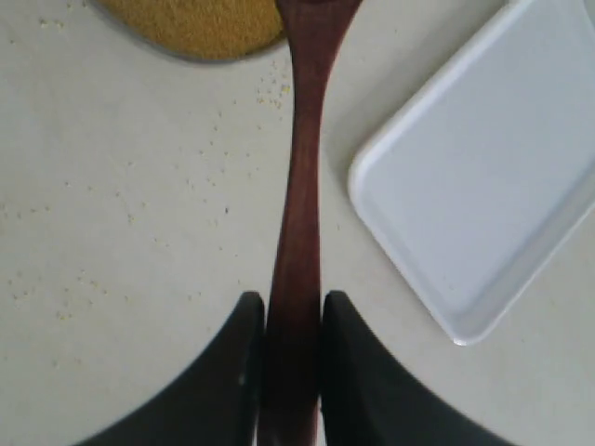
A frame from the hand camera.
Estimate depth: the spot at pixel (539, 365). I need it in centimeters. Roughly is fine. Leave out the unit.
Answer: 44
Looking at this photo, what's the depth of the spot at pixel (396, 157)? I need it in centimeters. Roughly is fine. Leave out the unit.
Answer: 35
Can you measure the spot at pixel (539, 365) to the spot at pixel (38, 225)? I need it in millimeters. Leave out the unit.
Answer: 439
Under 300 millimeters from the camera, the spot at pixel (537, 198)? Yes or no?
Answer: no
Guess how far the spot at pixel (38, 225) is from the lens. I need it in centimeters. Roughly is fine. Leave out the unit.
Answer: 26
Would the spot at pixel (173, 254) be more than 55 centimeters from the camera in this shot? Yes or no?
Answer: no
